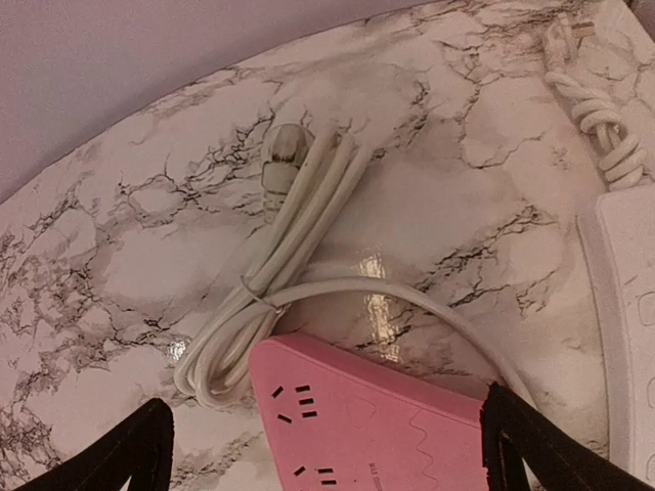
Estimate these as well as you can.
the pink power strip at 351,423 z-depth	13.9 centimetres.
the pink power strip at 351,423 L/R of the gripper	Right.
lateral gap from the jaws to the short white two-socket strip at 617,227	Right 14.4 centimetres.
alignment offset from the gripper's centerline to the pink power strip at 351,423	Right 1.3 centimetres / down 4.4 centimetres.
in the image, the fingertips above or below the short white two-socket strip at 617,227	Below.
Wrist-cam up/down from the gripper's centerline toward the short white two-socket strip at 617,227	Up.
